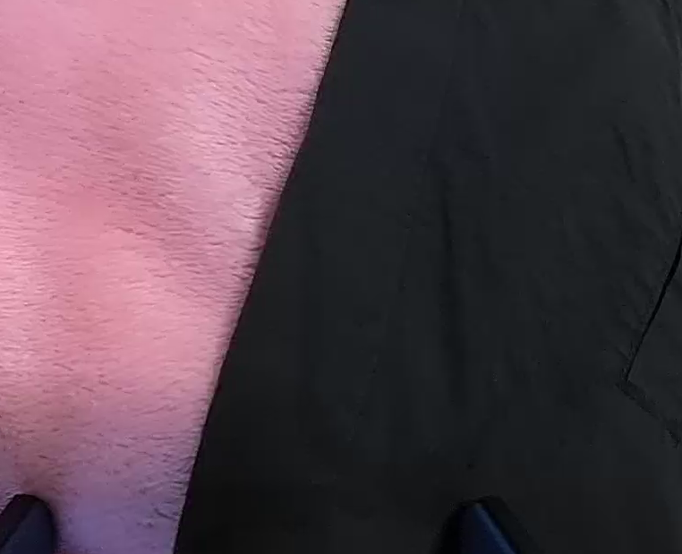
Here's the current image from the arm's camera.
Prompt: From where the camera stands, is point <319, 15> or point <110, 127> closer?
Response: Point <110, 127>.

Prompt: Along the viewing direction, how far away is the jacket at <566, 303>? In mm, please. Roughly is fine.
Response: 129 millimetres.

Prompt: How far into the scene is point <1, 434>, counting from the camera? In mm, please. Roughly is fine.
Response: 97 millimetres.

